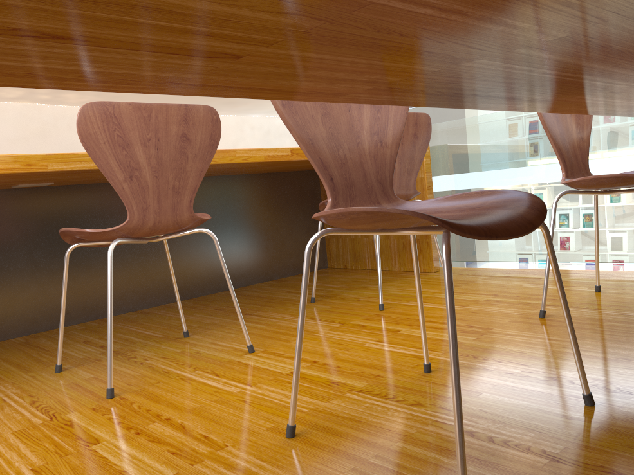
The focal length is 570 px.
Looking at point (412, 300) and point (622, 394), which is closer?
point (622, 394)

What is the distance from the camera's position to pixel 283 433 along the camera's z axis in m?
1.04

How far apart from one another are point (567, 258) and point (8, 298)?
2.22 metres

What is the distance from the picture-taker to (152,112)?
1409 mm

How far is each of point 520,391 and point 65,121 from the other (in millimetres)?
10787

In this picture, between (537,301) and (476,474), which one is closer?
(476,474)

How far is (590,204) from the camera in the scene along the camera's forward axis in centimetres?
231

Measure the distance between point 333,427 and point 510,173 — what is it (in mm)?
1803

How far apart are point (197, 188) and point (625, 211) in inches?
66.1

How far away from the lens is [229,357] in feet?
5.22

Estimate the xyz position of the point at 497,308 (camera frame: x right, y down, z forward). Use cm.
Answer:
(59, 23, 184)

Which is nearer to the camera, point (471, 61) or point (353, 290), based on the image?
point (471, 61)

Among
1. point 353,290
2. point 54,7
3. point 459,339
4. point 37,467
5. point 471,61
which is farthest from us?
point 353,290

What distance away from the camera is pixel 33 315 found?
2.18 metres

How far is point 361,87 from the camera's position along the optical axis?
2.34 ft

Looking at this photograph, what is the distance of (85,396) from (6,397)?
23cm

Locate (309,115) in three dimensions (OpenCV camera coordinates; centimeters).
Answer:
(-1, -22, 104)

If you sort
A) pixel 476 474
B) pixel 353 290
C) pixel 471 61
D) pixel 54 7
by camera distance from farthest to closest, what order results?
pixel 353 290, pixel 476 474, pixel 471 61, pixel 54 7

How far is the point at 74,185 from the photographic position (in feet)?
7.51

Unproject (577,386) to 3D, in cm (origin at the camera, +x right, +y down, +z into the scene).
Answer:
(51, 29, 113)

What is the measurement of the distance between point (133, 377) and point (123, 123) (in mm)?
648

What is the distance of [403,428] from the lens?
1.01 meters

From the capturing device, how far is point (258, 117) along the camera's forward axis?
13333 mm
